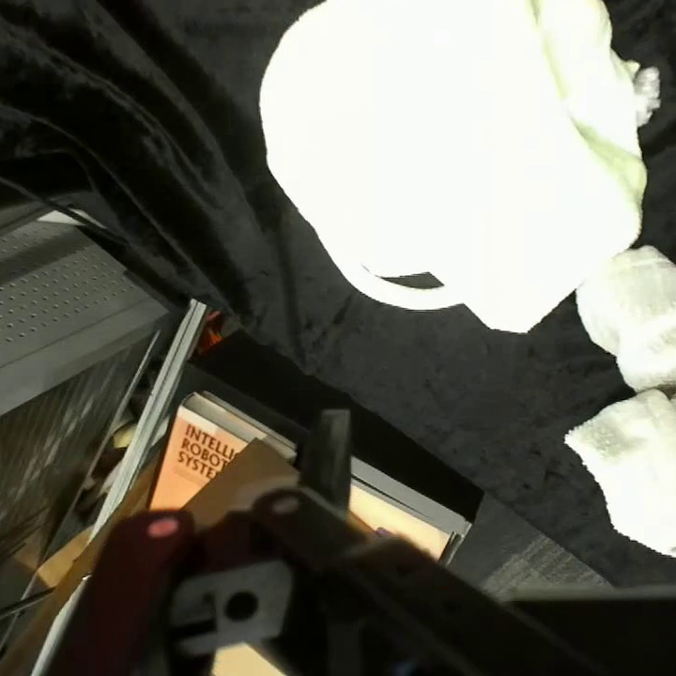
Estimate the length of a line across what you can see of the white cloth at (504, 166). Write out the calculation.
True span ~ 21.4 cm
Edges: (268, 166), (643, 166)
Span in pixels = 643 - 268 = 375 px
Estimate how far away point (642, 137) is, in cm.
37.6
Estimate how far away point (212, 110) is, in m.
0.447
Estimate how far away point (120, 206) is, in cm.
46.9
